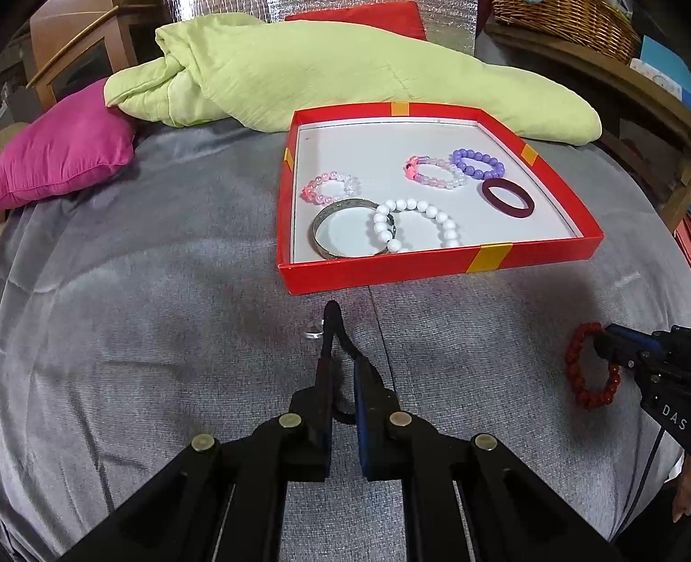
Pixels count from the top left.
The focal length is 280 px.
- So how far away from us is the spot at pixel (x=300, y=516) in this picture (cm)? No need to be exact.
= 10
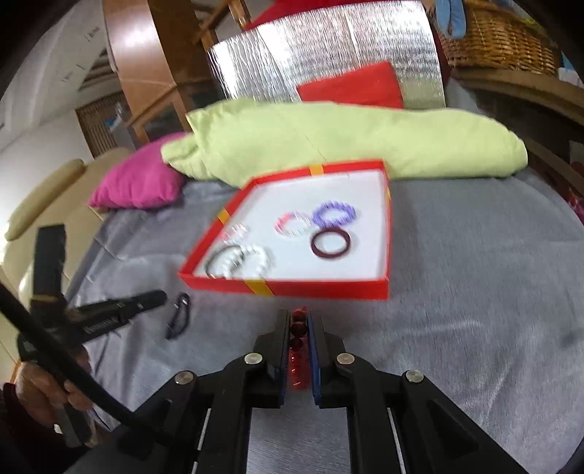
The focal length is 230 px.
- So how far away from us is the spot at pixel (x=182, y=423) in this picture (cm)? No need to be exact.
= 4
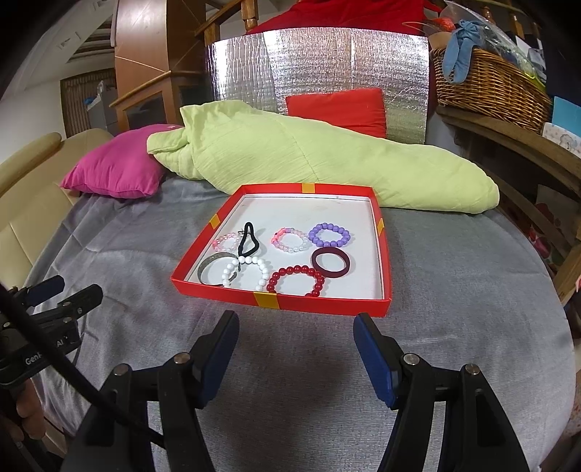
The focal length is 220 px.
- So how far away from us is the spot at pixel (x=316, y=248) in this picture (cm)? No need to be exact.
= 31
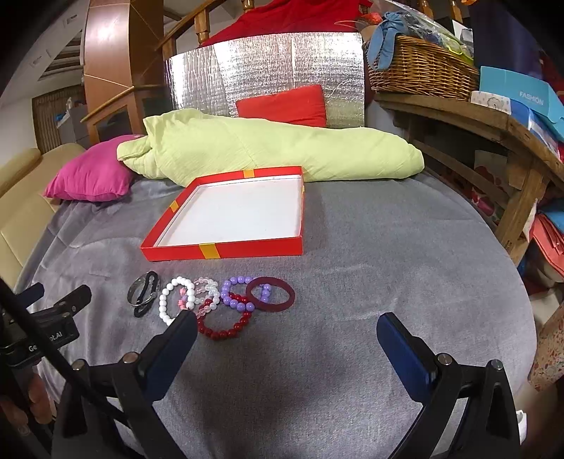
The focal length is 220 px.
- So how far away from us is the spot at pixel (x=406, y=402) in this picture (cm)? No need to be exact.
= 13
